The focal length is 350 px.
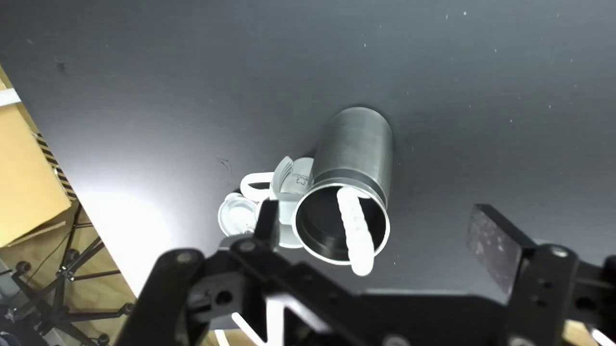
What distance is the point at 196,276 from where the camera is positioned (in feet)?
0.328

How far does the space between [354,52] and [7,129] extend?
122.3 cm

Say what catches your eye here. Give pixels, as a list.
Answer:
- stick (357, 235)

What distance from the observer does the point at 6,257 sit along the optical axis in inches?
72.59

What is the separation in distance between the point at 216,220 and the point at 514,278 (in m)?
0.556

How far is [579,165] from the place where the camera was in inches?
18.68

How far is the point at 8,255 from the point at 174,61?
6.532ft

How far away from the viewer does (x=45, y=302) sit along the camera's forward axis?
1.856 metres

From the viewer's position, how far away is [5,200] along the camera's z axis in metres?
1.145

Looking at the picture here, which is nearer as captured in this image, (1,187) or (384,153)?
(384,153)

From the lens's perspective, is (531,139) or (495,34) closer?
(495,34)

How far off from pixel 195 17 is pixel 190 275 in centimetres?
47.3

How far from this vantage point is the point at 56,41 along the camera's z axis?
53.8 centimetres

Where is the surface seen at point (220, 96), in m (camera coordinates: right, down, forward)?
(-0.133, -0.117, 0.526)

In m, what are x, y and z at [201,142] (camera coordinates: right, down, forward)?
(-0.174, -0.051, 0.566)

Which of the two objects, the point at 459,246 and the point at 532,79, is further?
the point at 459,246

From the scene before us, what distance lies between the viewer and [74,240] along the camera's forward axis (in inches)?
64.39

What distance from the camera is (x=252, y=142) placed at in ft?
1.799
